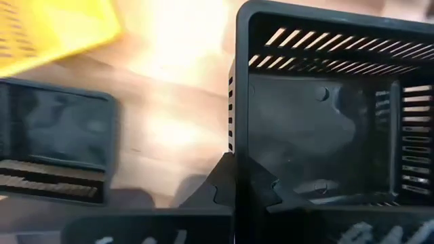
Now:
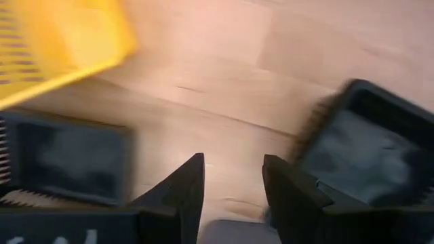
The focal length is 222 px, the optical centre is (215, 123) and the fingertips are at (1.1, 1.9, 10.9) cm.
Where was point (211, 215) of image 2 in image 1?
[184, 175]
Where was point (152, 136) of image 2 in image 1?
[134, 107]
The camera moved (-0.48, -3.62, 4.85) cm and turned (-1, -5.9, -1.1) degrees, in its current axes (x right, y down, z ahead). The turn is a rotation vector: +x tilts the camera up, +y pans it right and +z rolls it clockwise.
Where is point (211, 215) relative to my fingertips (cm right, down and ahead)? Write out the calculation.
Same point in image 1: (184, 175)
Lens distortion: small
Without the rotation = (184, 175) rotated by (1, 5.9, 1.1) degrees = (206, 170)
Shift in y = 170 - 215 = -45 px
Pixels from centre = 170 - 123 = 47 px
Depth = (focal length · move down - pixels from centre · move ahead) / shift = (222 · (-3.62) - 47 · 4.85) / (-45) = (-803.64 - 227.95) / (-45) = -1031.59 / (-45) = 22.9 cm
Right of the camera = (x - centre x) · depth / focal length = (211 - 215) · 22.9 / 222 = -0.4 cm
Down from the camera = (y - centre y) · depth / focal length = (215 - 123) · 22.9 / 222 = 9.5 cm
Offset = (right, down, depth) - fingertips = (-0.4, 9.5, 22.9) - (1.1, 1.9, 10.9) = (-1.5, 7.6, 12.0) cm
Would closing now pinch that exact spot? no
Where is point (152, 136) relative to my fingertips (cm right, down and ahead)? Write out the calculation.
Same point in image 1: (134, 107)
Lens distortion: small
Without the rotation = (134, 107) rotated by (1, 5.9, 1.1) degrees = (159, 102)
Shift in y = 102 - 136 = -34 px
Pixels from centre = 102 - 123 = -21 px
Depth = (focal length · move down - pixels from centre · move ahead) / shift = (222 · (-3.62) - (-21) · 4.85) / (-34) = (-803.64 - (-101.85)) / (-34) = -701.79 / (-34) = 20.6 cm
Right of the camera = (x - centre x) · depth / focal length = (152 - 215) · 20.6 / 222 = -5.8 cm
Down from the camera = (y - centre y) · depth / focal length = (136 - 123) · 20.6 / 222 = 1.2 cm
Offset = (right, down, depth) - fingertips = (-5.8, 1.2, 20.6) - (1.1, 1.9, 10.9) = (-6.9, -0.7, 9.7) cm
Would closing now pinch that exact spot? no
